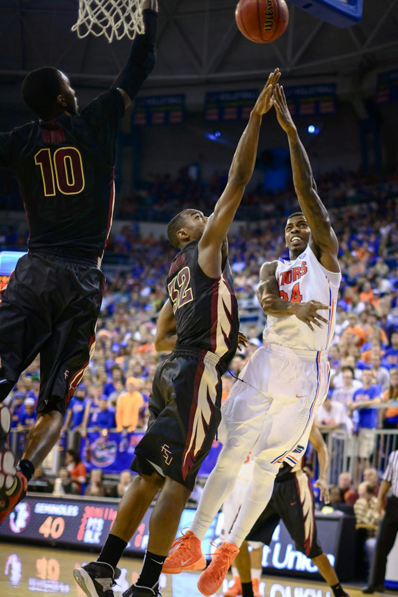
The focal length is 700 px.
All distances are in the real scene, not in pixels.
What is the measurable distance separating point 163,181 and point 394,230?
532 inches

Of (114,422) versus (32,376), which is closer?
(114,422)

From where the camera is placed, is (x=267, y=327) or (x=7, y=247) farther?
(x=7, y=247)

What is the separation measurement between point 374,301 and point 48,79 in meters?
11.8

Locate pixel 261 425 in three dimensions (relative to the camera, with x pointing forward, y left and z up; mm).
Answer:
(5289, -469, -956)

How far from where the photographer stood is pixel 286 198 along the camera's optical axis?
26812mm

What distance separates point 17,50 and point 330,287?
24.3 m

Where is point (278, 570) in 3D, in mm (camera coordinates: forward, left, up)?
(8820, -1002, -3418)

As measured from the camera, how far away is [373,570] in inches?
315

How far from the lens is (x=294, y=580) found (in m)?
8.52

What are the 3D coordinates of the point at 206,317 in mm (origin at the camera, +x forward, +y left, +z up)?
(4645, -51, -124)

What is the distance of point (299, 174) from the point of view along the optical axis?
521cm

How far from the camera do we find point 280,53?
24.5m

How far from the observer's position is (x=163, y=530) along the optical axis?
418cm

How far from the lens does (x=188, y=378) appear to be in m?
4.46

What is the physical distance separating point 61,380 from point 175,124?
82.3 feet

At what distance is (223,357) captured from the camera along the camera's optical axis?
4.70 m

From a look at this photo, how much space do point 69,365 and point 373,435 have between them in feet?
20.8

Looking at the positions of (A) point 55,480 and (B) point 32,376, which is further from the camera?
(B) point 32,376

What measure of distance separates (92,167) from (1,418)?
1669mm

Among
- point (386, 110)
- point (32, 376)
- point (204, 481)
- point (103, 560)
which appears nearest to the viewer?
point (103, 560)

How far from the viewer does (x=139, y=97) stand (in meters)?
27.9

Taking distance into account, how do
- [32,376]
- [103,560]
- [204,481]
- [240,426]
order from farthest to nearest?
1. [32,376]
2. [204,481]
3. [240,426]
4. [103,560]
